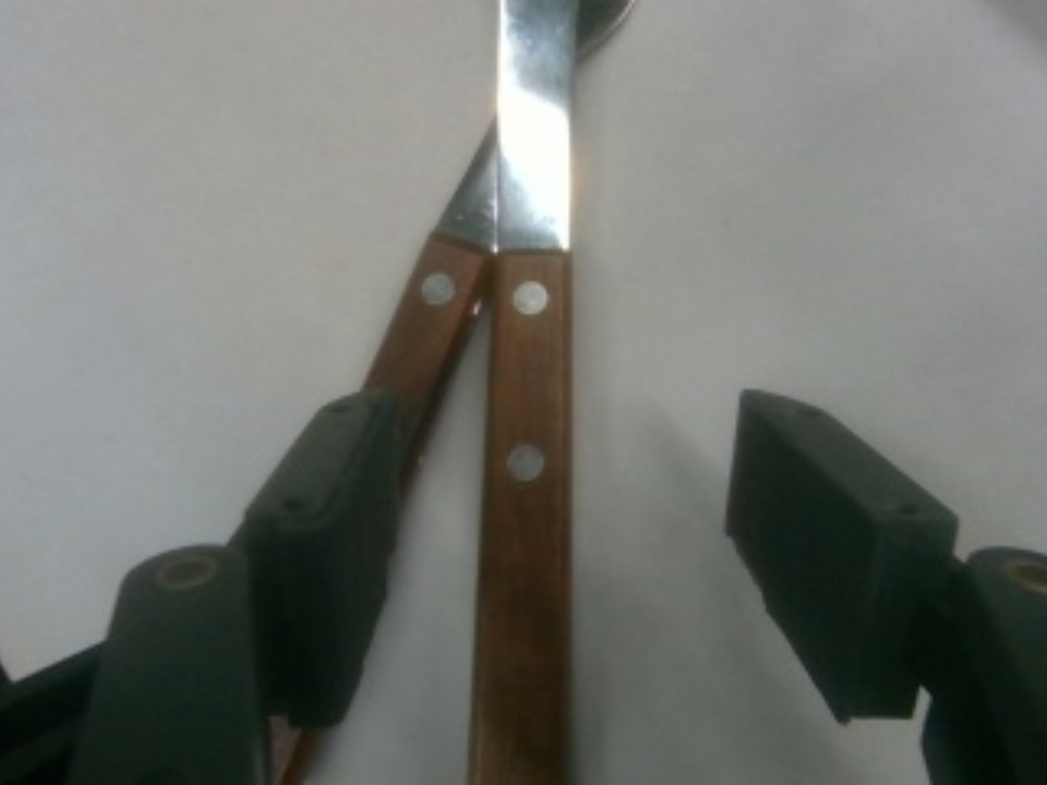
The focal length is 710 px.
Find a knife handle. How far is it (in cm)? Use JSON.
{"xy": [528, 488], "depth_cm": 11.5}
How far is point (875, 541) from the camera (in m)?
0.065
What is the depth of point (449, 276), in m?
0.126
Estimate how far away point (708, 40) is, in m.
0.138
